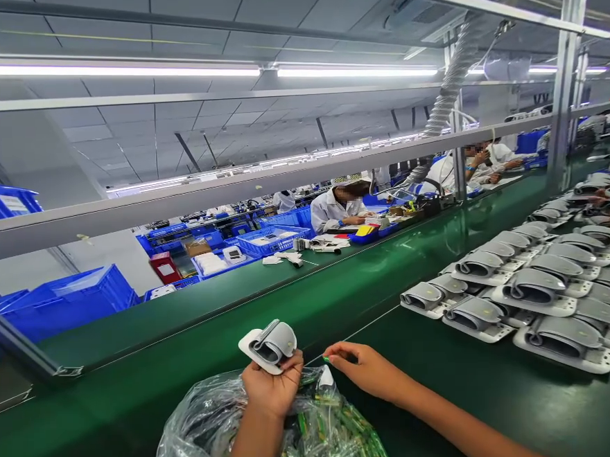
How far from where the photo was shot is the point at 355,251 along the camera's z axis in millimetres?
1057

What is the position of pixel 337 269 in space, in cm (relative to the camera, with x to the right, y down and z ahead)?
(15.8, 28.6, 115.4)

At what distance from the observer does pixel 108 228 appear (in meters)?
0.25

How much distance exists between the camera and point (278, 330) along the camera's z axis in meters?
0.37

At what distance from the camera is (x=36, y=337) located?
934 millimetres

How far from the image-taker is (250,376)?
0.34m

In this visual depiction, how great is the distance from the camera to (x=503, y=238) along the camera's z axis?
2.136 ft

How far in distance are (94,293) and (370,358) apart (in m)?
1.42

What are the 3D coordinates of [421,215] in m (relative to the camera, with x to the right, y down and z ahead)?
(0.675, -0.095, 1.424)

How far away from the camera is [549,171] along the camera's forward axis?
1240mm

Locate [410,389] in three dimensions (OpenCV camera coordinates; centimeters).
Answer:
(14.0, 28.8, 29.8)

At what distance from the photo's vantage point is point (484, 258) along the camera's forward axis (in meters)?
0.54

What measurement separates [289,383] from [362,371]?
120 millimetres

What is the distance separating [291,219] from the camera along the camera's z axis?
340.6 cm
